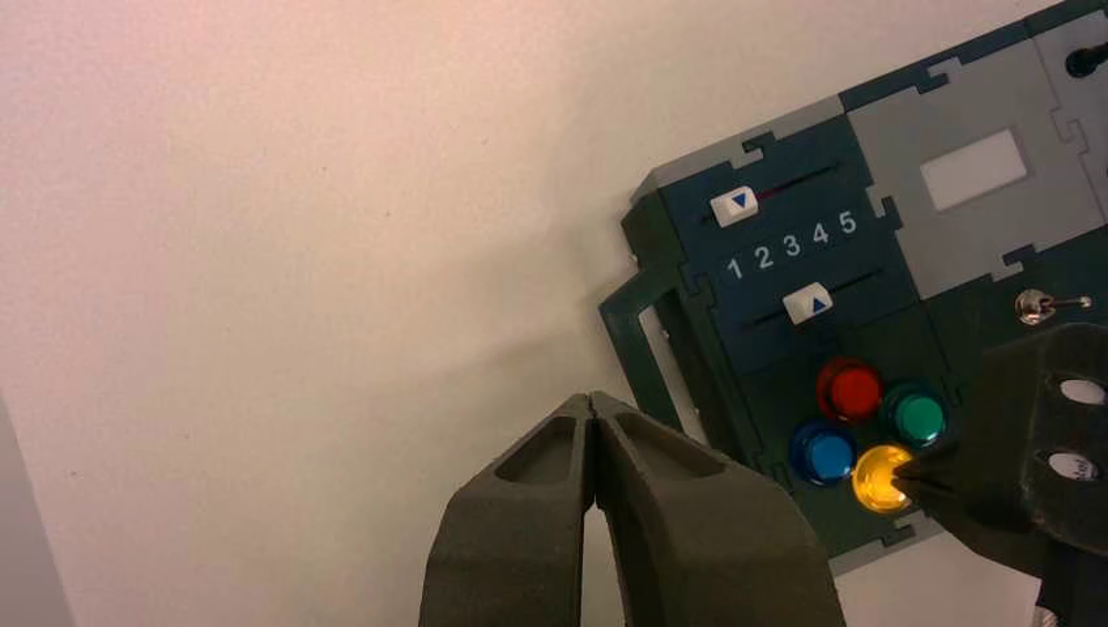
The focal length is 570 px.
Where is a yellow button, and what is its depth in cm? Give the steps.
Location: (878, 477)
Edge pixels: (881, 444), (881, 514)
Apparent size = 514 - 444 = 70 px
Actual size ≈ 3.4 cm
Distance = focal length * actual size / apparent size = 570 * 3.4 / 70 = 27.7 cm
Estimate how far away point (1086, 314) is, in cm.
27.9
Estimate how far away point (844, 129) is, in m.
0.276
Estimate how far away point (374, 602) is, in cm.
36.1
